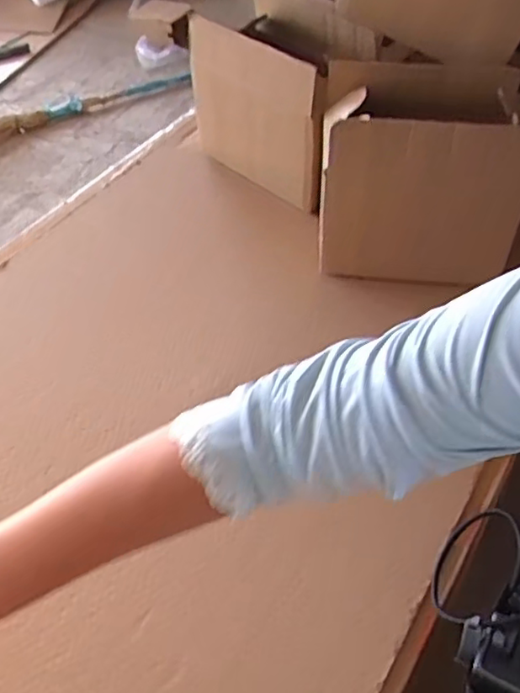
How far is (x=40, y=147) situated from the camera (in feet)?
8.110

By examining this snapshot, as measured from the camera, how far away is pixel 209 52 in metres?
0.865

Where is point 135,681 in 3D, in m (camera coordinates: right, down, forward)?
(-0.104, 0.279, 0.546)

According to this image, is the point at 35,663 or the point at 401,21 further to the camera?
the point at 401,21

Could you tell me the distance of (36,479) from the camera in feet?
2.177

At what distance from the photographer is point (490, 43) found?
0.785 m

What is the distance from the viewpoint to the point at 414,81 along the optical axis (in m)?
0.751

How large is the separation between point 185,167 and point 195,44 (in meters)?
0.193

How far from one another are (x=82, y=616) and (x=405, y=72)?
67.6 cm

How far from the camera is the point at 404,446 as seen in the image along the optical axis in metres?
0.331

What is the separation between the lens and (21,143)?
2.462m

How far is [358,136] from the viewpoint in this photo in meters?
0.677

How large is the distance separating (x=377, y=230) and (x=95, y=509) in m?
0.524

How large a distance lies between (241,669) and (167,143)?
81.0 centimetres

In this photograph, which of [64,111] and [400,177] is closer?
[400,177]

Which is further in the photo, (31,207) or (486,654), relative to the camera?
(31,207)

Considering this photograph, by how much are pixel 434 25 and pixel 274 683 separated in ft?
2.416

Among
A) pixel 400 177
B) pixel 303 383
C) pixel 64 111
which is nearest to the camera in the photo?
pixel 303 383

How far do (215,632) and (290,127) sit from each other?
64.1 centimetres

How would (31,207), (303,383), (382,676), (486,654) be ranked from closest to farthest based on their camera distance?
(303,383)
(486,654)
(382,676)
(31,207)

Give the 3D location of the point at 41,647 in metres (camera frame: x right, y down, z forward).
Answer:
(-0.187, 0.257, 0.560)

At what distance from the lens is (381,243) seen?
31.16 inches

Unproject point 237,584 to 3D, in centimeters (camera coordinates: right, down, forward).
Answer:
(-2.0, 21.6, 59.3)
